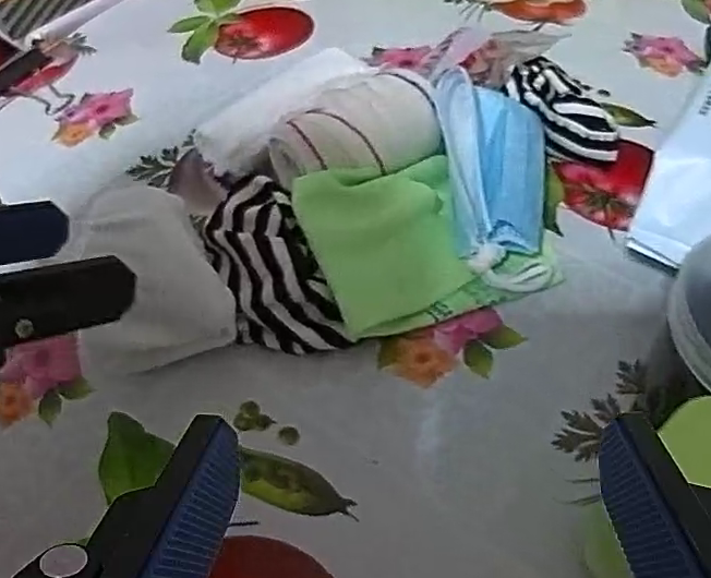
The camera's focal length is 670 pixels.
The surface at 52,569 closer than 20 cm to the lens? Yes
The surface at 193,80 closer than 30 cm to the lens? No
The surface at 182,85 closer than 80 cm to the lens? Yes
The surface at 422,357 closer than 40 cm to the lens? Yes
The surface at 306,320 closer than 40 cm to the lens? Yes
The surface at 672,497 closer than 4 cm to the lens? No
